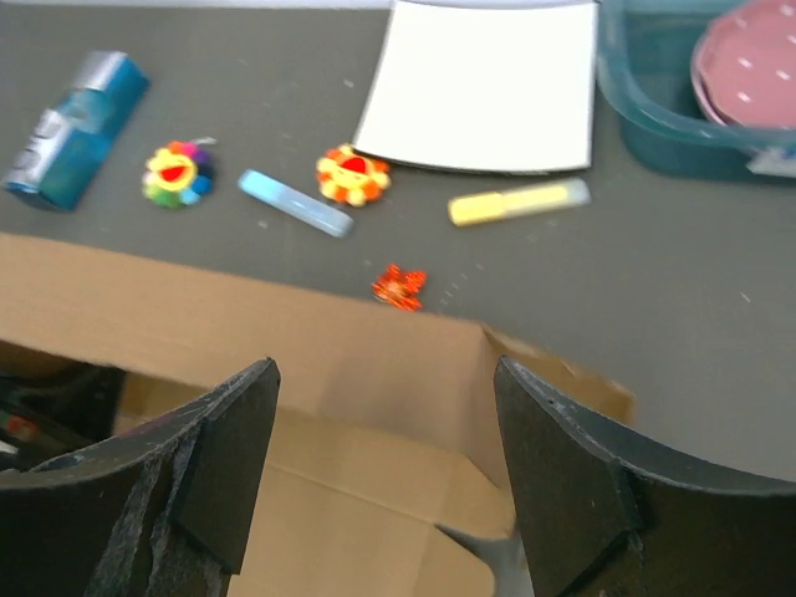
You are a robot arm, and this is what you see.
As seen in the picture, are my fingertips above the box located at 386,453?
Yes.
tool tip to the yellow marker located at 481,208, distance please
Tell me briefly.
The distance from the fingertips to the yellow marker located at 481,208 is 30.0 centimetres.
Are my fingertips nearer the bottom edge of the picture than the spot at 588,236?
Yes.
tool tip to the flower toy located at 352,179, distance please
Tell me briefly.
The distance from the fingertips to the flower toy located at 352,179 is 32.7 centimetres.
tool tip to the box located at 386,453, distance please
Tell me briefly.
The distance from the fingertips to the box located at 386,453 is 23.3 centimetres.
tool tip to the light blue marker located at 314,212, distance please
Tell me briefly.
The distance from the fingertips to the light blue marker located at 314,212 is 32.1 centimetres.
